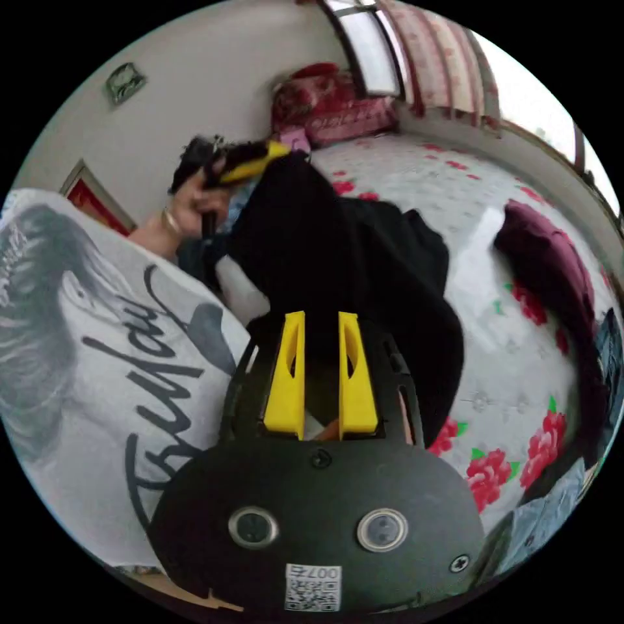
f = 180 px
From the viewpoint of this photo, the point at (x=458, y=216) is 36.5 cm away.
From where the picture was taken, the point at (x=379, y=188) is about 50.5 cm away.
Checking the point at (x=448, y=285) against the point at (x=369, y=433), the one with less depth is the point at (x=369, y=433).
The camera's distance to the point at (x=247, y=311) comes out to 37.8 cm.
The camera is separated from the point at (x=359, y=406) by 6.3 cm.
